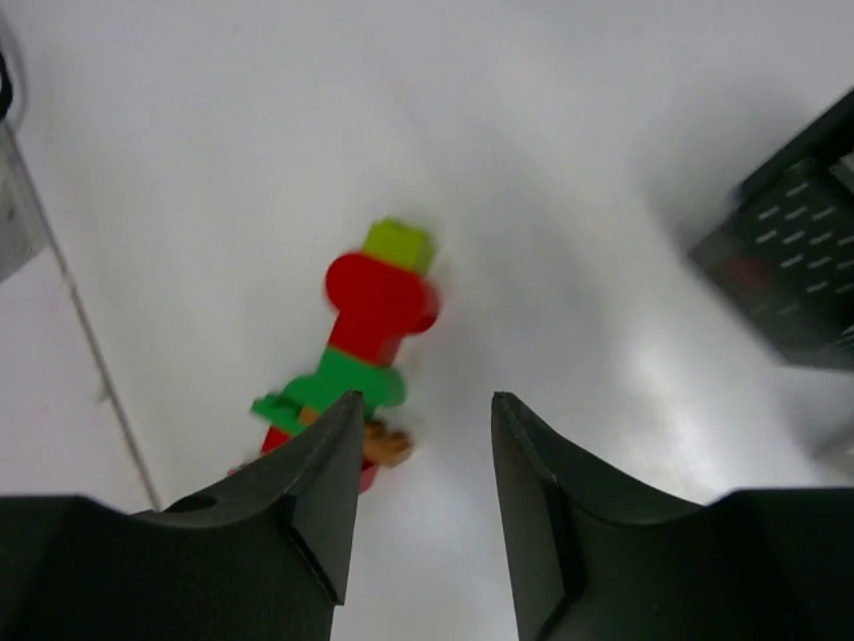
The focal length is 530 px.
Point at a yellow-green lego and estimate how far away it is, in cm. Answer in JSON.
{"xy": [395, 243], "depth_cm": 29.1}
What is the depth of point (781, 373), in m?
0.27
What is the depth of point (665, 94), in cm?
28.3
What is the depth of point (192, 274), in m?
0.36
